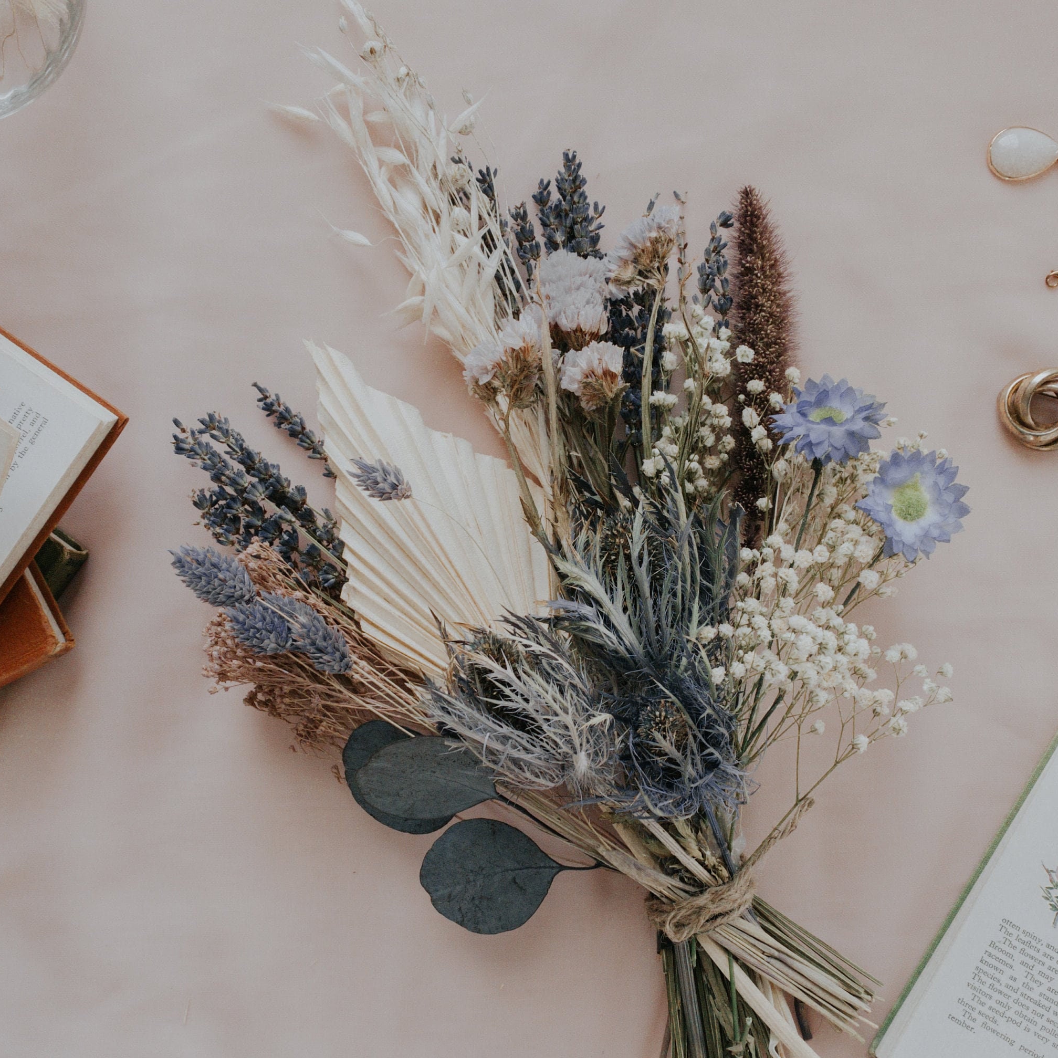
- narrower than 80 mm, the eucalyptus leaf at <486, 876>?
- Yes.
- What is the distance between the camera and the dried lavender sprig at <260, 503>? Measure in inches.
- It's about 14.3 in away.
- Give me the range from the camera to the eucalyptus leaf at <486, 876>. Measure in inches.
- Looks like 13.7 in.
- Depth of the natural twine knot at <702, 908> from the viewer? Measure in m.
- About 0.340 m from the camera.
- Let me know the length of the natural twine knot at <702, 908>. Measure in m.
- Approximately 0.032 m.
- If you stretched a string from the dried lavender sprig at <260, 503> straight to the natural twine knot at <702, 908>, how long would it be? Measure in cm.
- Looks like 18.9 cm.
